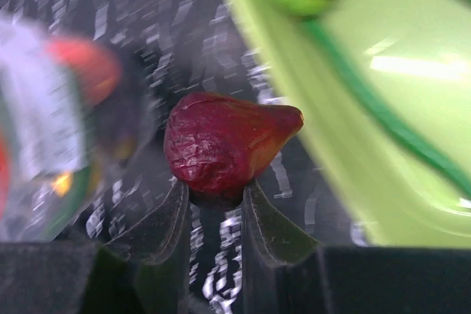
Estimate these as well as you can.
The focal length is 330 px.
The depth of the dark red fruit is 124 mm.
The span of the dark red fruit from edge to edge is 46 mm.
